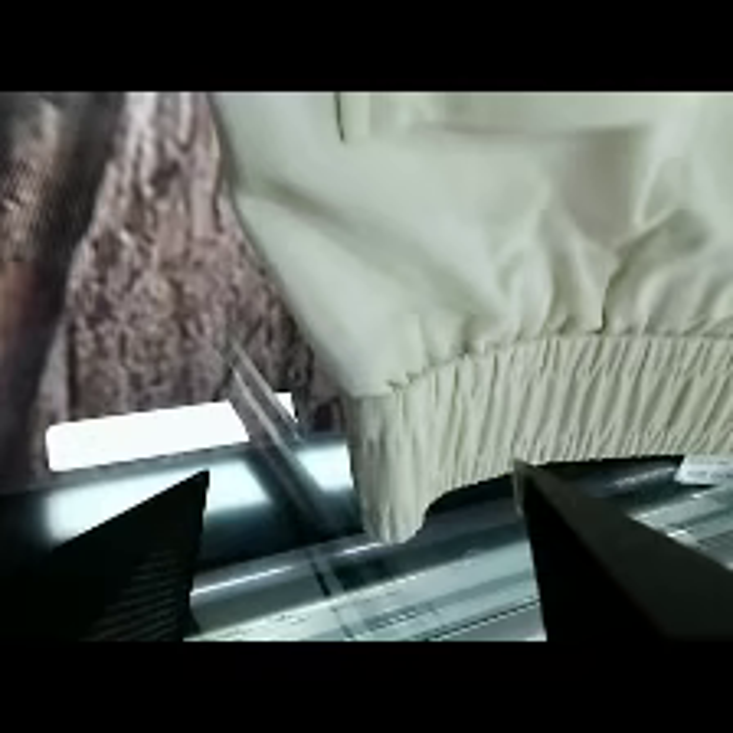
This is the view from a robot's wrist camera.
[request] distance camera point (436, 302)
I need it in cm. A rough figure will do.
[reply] 24 centimetres
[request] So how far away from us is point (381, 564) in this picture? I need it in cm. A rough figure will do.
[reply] 29 centimetres
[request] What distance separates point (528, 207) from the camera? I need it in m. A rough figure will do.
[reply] 0.24 metres
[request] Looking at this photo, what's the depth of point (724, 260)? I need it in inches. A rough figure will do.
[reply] 11 inches
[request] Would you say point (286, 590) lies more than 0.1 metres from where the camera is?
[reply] Yes
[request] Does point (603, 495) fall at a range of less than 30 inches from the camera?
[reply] Yes
